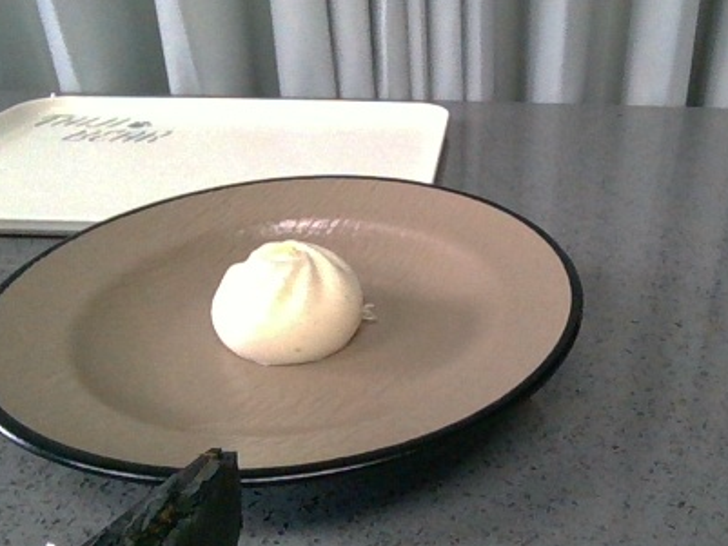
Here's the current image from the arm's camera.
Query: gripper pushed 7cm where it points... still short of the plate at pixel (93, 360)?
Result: Yes.
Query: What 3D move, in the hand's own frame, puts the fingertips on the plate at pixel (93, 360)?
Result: 14.3cm to the left, 7.8cm down, 14.2cm forward.
